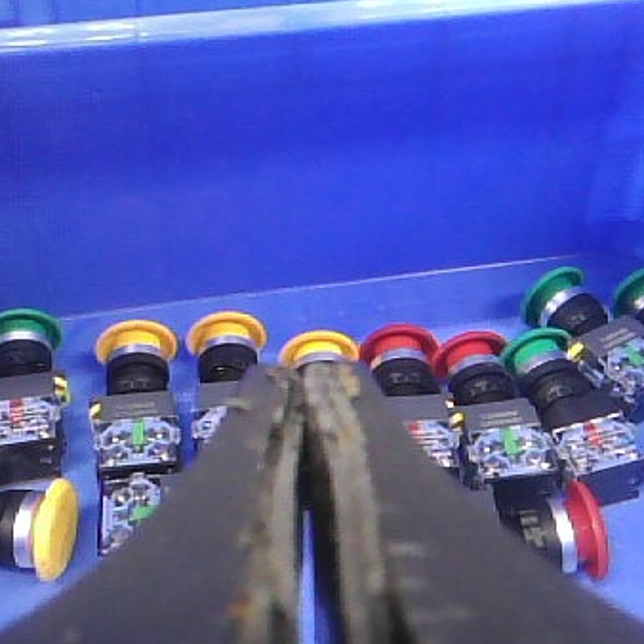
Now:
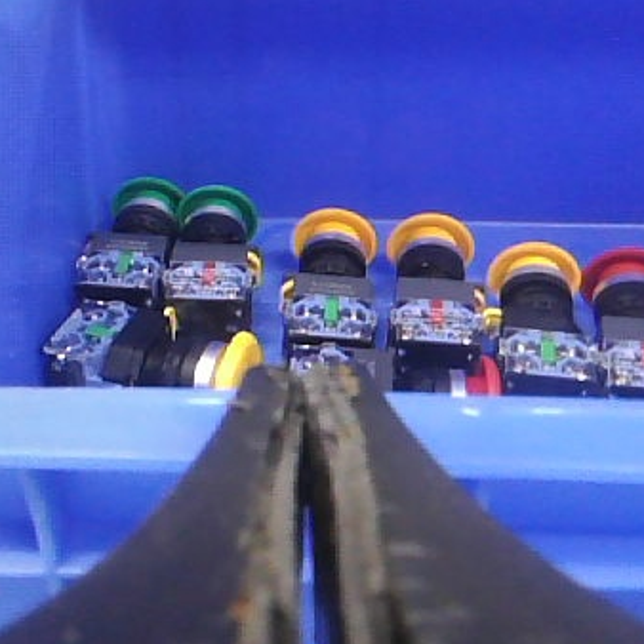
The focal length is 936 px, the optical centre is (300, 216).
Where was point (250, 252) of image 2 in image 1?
[56, 377]
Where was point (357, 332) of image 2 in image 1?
[163, 453]
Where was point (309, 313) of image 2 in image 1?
[117, 440]
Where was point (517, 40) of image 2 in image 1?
[282, 141]
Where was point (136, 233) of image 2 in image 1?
out of view
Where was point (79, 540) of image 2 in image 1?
out of view
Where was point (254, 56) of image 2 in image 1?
[35, 181]
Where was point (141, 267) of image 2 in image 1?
out of view
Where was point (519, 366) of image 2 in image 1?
hidden
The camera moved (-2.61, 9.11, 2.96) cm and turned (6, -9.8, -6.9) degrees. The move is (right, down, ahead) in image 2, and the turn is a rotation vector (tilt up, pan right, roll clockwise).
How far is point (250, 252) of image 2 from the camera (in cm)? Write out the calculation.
In image 1: (56, 377)
Lens distortion: small
Without the rotation = (56, 377) rotated by (-6, 9.8, 6.9) degrees = (194, 452)
Shift in y = 452 - 252 = 200 px
Pixels from centre = 452 - 216 = 236 px
Depth = (focal length * move down - pixels from centre * move ahead) / shift = (936 * 9.11 - 236 * 2.96) / 200 = (8526.96 - 698.56) / 200 = 7828.4 / 200 = 39.1 cm
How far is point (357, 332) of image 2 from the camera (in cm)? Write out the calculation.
In image 1: (163, 453)
Lens distortion: small
Without the rotation = (163, 453) rotated by (-6, 9.8, 6.9) degrees = (288, 548)
Shift in y = 548 - 332 = 216 px
Pixels from centre = 548 - 216 = 332 px
Depth = (focal length * move down - pixels from centre * move ahead) / shift = (936 * 9.11 - 332 * 2.96) / 216 = (8526.96 - 982.72) / 216 = 7544.24 / 216 = 34.9 cm
